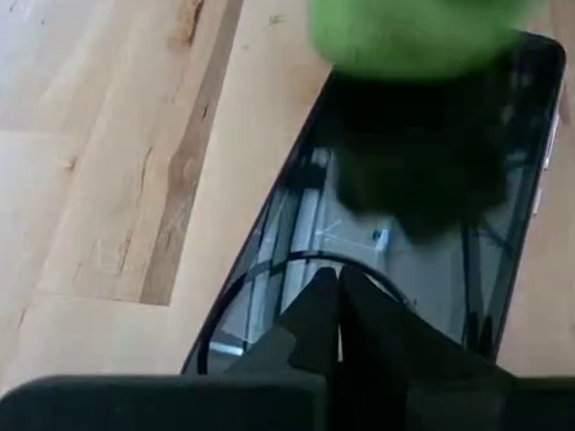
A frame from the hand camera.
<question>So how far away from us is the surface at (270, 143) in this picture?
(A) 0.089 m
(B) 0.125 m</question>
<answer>B</answer>
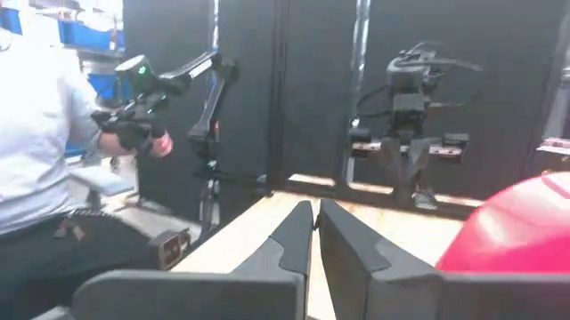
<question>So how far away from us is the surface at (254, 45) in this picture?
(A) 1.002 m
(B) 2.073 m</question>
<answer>A</answer>
